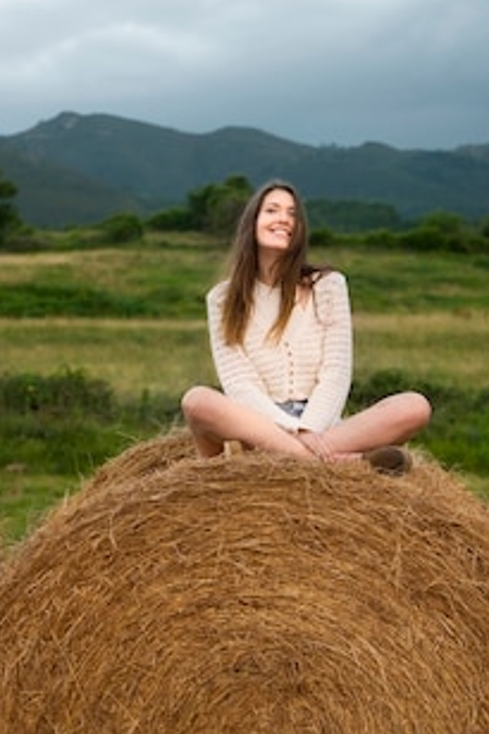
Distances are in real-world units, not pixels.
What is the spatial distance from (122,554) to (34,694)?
44 centimetres

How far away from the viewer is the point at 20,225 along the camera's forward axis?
5901 centimetres

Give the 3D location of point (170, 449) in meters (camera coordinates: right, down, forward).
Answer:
(-0.28, 0.31, 6.72)

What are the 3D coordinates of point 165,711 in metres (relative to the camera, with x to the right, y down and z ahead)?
(-0.21, 0.91, 4.78)

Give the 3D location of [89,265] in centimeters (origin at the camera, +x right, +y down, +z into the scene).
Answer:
(-385, -252, 4479)

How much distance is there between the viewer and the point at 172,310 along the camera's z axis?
36.7 metres

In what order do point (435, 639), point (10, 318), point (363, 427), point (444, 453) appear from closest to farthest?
point (435, 639) → point (363, 427) → point (444, 453) → point (10, 318)

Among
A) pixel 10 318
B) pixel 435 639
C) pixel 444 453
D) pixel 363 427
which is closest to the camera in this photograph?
pixel 435 639

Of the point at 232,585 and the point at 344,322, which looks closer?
the point at 232,585

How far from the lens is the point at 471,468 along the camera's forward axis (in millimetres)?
15358

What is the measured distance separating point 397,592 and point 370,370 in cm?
1933

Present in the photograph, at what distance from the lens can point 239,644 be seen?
4.78 m

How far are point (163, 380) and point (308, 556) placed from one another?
709 inches

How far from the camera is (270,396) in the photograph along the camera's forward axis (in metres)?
6.35

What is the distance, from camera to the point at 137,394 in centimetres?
1986

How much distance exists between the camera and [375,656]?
4.76 metres

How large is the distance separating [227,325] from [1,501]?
261 inches

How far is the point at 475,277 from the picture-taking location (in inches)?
1768

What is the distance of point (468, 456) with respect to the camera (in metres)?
15.7

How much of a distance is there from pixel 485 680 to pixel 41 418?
12.9 m

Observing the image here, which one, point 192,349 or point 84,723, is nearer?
point 84,723

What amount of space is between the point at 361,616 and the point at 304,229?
203cm

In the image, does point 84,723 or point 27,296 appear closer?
point 84,723
